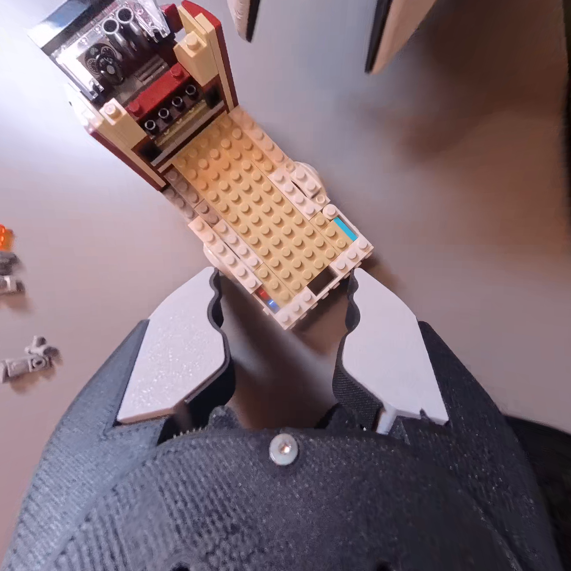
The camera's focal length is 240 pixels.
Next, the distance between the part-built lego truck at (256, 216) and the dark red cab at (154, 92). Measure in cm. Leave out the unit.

6.5

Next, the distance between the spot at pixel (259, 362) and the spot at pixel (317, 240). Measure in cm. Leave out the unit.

7.9

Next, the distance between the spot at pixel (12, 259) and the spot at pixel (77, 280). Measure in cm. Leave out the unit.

4.1

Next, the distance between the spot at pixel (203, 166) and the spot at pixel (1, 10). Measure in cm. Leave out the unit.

17.8

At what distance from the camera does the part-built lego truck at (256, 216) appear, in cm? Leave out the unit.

12.5

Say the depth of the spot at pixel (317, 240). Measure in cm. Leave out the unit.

12.5

